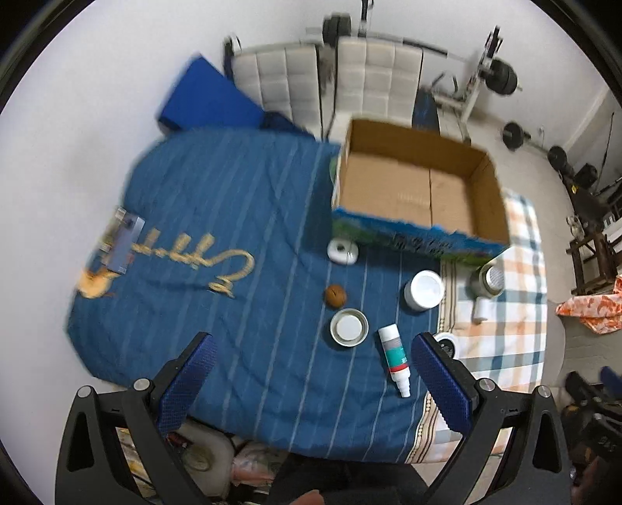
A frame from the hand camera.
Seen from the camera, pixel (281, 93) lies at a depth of 82.3 centimeters.
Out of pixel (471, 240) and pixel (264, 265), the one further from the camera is pixel (264, 265).
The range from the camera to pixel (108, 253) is 44.0 centimeters.
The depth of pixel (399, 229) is 34.7 centimeters.
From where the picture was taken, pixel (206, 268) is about 43.6 centimeters away.
